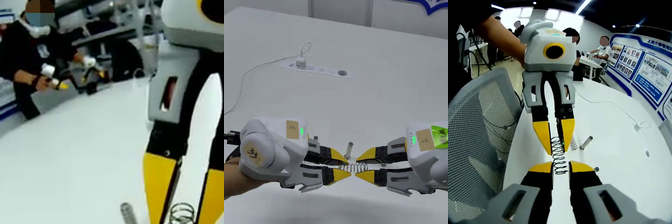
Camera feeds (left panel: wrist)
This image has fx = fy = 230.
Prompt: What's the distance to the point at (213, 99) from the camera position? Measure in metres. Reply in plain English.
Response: The camera sees the point at (213, 99) at a depth of 0.769 m.

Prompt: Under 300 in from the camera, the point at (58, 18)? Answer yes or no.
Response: Yes.

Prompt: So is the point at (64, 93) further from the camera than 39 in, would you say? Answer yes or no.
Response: Yes.

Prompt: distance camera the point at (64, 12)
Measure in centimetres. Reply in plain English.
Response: The point at (64, 12) lies at roughly 291.8 cm from the camera.

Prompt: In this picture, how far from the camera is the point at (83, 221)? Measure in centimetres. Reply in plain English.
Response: The point at (83, 221) has a depth from the camera of 33.2 cm.

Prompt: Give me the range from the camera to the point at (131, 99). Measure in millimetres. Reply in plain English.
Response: The point at (131, 99) is at a depth of 1093 mm.

